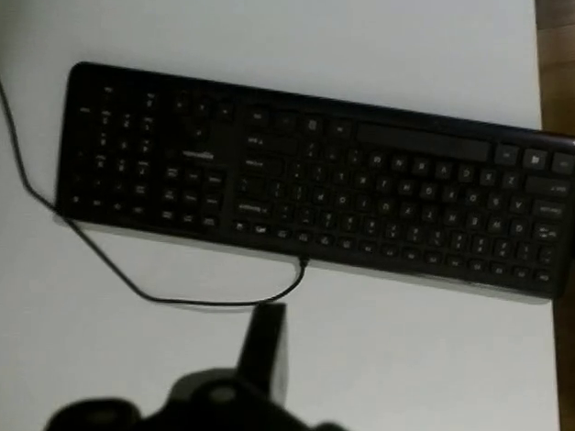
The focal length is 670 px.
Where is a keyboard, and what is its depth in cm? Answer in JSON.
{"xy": [362, 185], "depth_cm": 57.5}
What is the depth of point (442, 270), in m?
0.58
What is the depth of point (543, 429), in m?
0.63
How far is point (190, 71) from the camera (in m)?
0.58
